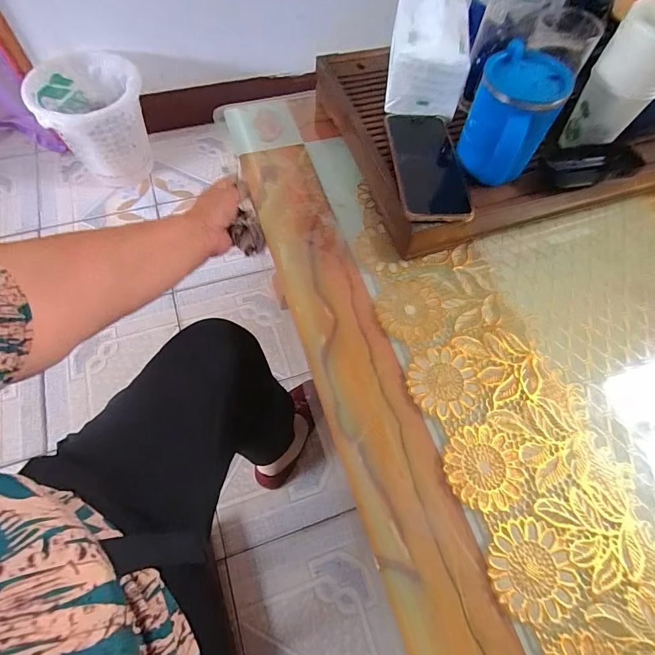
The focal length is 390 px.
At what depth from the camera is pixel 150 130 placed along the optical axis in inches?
46.52

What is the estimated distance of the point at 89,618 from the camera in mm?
186

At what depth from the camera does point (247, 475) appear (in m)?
0.79

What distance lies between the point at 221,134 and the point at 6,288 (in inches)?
44.35

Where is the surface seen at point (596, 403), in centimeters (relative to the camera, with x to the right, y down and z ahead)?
(28.3, 8.0, 40.8)

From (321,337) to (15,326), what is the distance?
267 millimetres

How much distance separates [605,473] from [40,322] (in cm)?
51.8

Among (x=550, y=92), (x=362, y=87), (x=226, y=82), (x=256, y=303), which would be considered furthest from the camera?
(x=226, y=82)

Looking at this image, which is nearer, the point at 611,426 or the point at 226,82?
the point at 611,426

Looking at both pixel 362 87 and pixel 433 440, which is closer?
pixel 433 440

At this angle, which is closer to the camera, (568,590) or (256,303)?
(568,590)

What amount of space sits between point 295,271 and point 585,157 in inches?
14.86

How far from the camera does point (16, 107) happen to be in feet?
3.72

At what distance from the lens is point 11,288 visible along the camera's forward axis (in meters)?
0.26

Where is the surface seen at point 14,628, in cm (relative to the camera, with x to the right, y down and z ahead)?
(-13.1, 12.6, 16.1)

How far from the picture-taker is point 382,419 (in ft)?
1.27

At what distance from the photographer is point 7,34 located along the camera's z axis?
0.90 meters

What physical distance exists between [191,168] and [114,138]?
232 millimetres

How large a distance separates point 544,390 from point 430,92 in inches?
14.64

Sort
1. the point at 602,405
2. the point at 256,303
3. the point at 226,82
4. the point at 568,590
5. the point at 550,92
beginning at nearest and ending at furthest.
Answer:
1. the point at 568,590
2. the point at 550,92
3. the point at 602,405
4. the point at 256,303
5. the point at 226,82

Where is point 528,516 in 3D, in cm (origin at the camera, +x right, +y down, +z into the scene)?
(18.4, 17.4, 35.5)

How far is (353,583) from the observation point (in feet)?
2.36

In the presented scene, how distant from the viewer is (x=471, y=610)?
1.062 ft
